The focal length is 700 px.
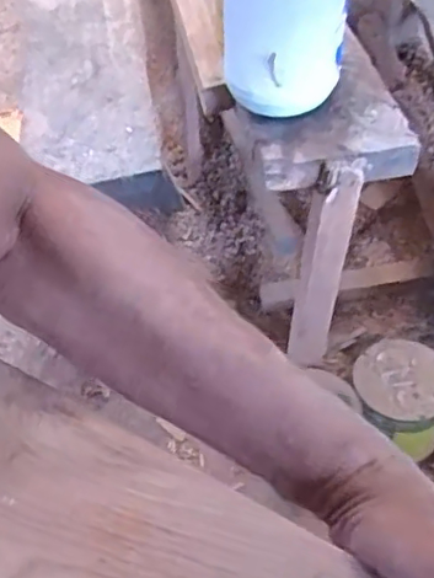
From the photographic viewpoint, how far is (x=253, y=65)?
0.915 metres

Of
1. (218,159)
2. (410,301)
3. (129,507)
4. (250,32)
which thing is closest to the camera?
(129,507)

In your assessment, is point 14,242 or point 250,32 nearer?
point 14,242

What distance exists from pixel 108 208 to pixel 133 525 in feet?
0.513

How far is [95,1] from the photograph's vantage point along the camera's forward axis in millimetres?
1673

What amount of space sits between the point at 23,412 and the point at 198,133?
1.440m

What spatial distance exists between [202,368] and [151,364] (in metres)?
0.028

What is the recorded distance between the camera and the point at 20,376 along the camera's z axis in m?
0.379

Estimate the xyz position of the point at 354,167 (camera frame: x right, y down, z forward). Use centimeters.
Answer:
(17.1, -15.4, 91.5)

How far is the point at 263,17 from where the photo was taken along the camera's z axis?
88.0 centimetres

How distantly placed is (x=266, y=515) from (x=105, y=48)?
4.571 ft

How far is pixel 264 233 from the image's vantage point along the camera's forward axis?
5.264ft

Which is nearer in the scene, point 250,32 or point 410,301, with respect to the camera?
point 250,32

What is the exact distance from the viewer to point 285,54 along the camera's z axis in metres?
0.904

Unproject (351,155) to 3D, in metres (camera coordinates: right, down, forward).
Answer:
(0.166, -0.170, 0.912)

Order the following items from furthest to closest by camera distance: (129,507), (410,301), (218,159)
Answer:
1. (218,159)
2. (410,301)
3. (129,507)

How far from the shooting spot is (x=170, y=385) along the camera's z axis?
34.8 centimetres

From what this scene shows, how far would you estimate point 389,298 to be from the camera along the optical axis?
145.6cm

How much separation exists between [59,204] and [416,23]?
1.398m

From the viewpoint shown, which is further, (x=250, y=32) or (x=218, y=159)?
(x=218, y=159)

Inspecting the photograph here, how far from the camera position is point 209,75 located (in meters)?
1.053

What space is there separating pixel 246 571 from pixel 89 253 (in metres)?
0.162

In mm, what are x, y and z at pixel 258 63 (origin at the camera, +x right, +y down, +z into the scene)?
(51, -291, 913)
